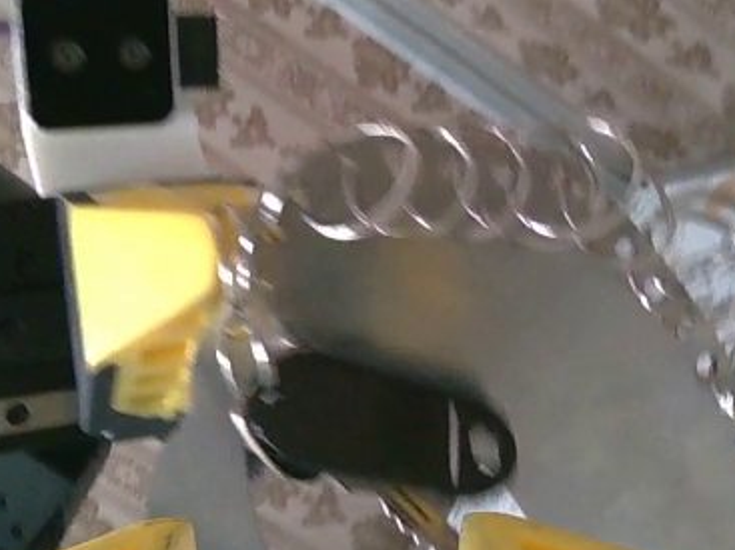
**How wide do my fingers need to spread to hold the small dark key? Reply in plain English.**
The width across the small dark key works out to 0.019 m.

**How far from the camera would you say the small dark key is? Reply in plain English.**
Looking through the camera, the small dark key is about 0.135 m away.

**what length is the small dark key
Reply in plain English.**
The physical length of the small dark key comes to roughly 0.047 m.

